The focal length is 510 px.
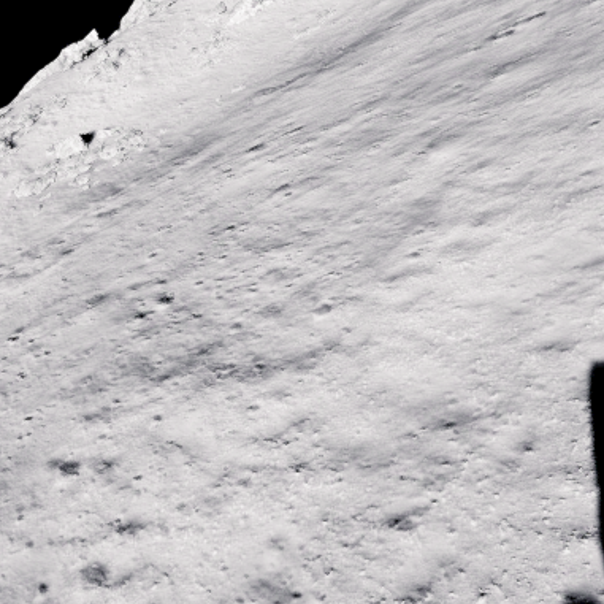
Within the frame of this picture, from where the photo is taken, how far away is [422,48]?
73.8 ft

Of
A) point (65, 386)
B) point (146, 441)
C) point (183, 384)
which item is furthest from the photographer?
point (65, 386)

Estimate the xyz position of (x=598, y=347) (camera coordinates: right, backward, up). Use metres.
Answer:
(5.00, -9.10, -0.74)

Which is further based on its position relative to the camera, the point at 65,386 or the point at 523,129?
the point at 65,386

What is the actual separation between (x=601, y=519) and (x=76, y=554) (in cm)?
990

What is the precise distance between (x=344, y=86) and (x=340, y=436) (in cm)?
1893

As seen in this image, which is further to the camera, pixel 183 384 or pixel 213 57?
pixel 213 57

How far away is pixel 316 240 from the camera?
51.2 ft

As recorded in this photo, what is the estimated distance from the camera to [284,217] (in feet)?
57.1

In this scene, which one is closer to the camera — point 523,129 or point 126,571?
point 126,571

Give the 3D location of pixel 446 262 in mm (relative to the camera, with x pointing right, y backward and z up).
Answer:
(3402, -12364, 990)

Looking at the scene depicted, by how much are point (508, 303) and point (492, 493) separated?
399cm

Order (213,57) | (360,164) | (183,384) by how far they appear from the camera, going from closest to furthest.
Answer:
(183,384)
(360,164)
(213,57)

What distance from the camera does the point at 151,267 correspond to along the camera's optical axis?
19414 mm

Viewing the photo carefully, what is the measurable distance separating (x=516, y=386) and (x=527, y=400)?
0.35m

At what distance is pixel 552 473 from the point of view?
26.7ft

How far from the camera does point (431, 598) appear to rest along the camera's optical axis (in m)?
7.67

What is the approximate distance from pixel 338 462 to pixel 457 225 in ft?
21.7

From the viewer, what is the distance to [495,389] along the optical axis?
9.54 metres

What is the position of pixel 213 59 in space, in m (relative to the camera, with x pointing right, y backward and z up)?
(-7.33, -39.92, 19.98)

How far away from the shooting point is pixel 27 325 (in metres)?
20.6

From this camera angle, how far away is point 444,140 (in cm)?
1591

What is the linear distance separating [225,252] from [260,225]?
5.14 ft
